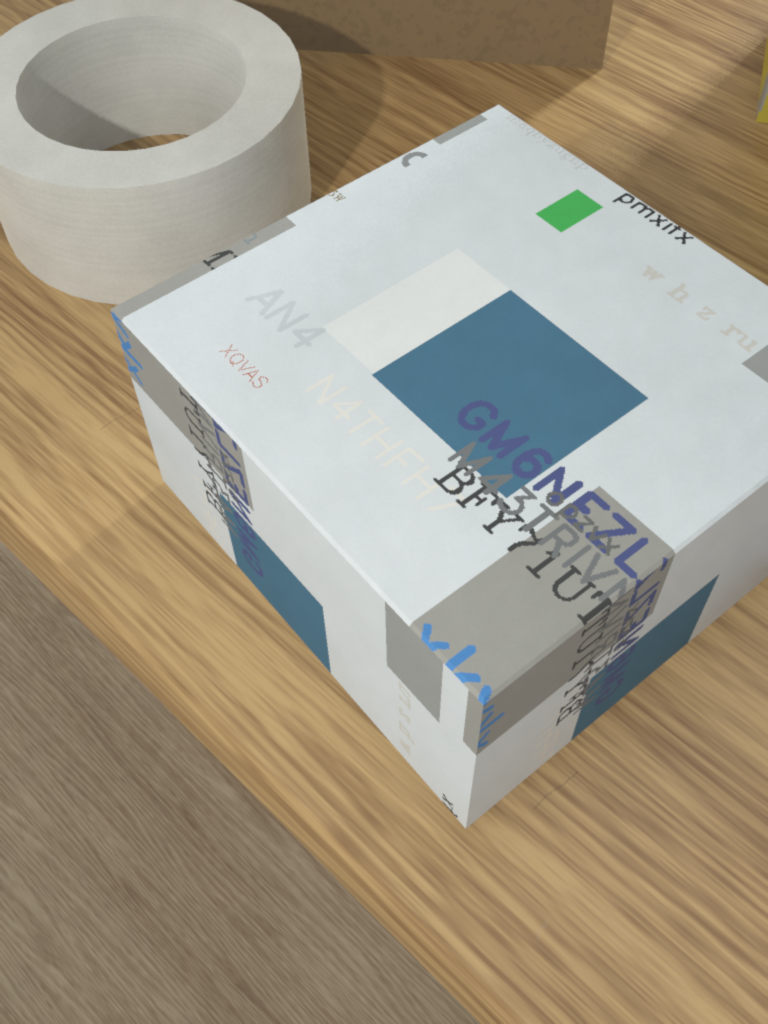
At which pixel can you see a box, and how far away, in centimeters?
(471,440), 23.4 centimeters

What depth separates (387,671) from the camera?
0.778 ft

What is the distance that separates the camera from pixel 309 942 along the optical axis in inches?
44.38

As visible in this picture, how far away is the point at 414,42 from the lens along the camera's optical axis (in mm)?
436

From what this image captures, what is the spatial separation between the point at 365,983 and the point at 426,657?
1.004m

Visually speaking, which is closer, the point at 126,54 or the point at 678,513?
the point at 678,513

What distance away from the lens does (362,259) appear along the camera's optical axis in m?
0.268

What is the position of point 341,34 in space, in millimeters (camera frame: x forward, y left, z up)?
(438, 17, 196)

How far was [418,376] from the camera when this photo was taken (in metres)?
0.245

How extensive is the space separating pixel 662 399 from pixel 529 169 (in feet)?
0.279

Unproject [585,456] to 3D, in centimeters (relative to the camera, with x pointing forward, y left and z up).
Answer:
(23.1, -4.4, 1.2)

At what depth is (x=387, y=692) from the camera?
0.246 meters

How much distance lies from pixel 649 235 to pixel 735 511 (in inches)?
3.29

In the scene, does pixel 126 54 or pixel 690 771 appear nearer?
pixel 690 771

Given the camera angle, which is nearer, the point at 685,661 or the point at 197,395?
the point at 197,395

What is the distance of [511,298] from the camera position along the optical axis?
0.259 m

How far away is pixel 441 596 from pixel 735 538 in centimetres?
7.6

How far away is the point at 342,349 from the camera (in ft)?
0.820
